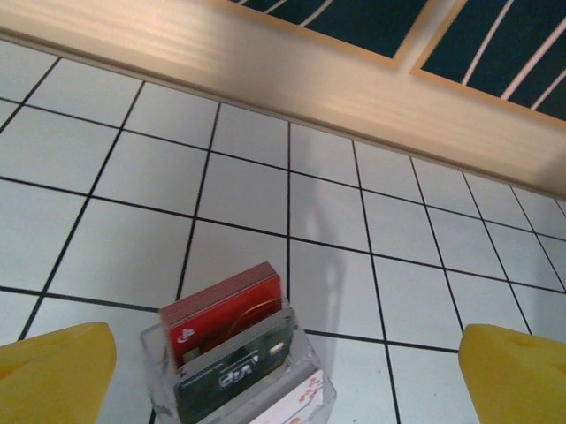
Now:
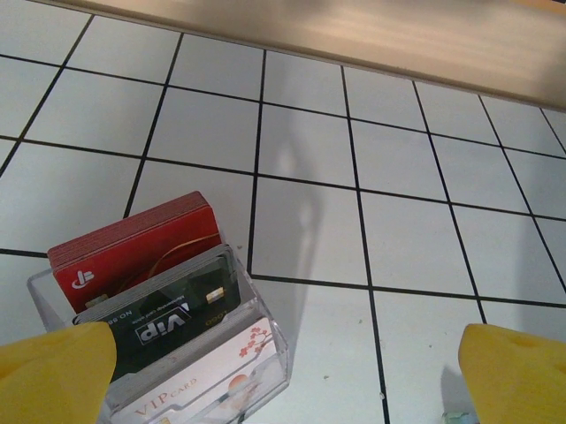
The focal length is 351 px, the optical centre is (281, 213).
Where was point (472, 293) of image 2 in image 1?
hidden
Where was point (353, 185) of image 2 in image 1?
[367, 249]
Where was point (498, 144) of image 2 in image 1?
[479, 217]
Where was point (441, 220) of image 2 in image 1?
[438, 283]
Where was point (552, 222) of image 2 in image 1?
[524, 288]
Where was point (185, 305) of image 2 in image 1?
[256, 357]
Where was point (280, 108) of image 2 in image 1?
[305, 177]
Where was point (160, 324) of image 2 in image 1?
[236, 373]
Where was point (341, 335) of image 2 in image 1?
[365, 383]
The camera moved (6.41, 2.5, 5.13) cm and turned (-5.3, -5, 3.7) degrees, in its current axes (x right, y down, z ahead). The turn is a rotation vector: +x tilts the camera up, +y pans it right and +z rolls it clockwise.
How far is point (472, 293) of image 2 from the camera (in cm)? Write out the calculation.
In image 1: hidden, so can't triangulate
Estimated depth ~ 30.2 cm
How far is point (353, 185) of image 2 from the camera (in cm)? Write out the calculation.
In image 1: (367, 249)
Lens distortion: small
Corrected for the turn = (367, 249) rotated by (5.3, 5, -3.7) degrees = (401, 210)
Shift in x = 401 - 353 = 48 px
Pixels from centre = 401 - 281 = 120 px
Depth = (focal length * move right - pixels from centre * move ahead) / shift = (351 * 6.41 - 120 * 5.13) / 48 = (2249.91 - 615.6) / 48 = 1634.31 / 48 = 34.0 cm
